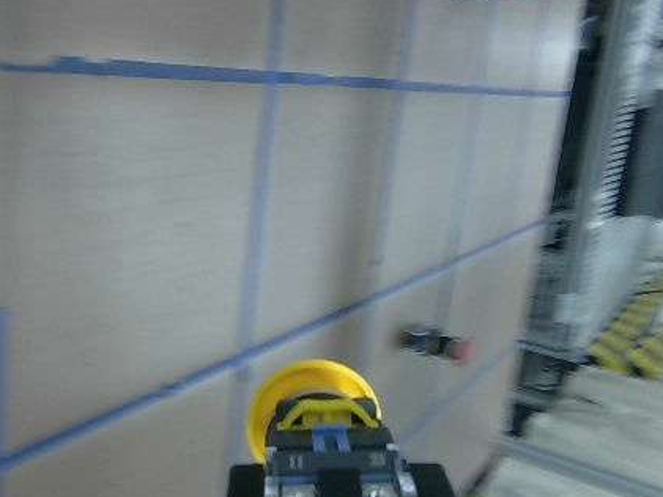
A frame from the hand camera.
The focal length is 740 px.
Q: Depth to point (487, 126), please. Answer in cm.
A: 106.9 centimetres.
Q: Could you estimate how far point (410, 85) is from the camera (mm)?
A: 814 millimetres.
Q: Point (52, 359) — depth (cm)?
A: 44.4 centimetres.
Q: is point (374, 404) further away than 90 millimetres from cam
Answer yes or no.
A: Yes.
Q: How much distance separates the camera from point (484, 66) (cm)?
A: 100.3 centimetres.
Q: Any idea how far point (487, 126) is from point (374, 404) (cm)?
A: 93.9 centimetres.
